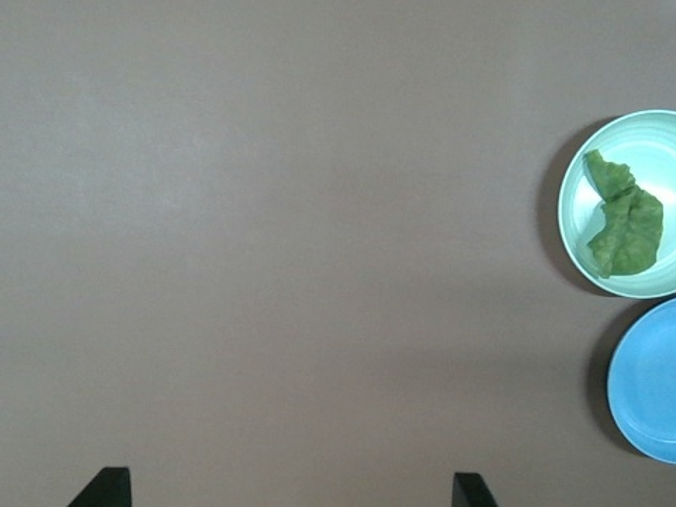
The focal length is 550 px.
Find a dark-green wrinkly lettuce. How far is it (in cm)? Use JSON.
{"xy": [624, 247], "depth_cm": 58.3}
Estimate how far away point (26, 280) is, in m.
0.596
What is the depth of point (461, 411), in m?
0.627
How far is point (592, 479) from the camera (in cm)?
64.1
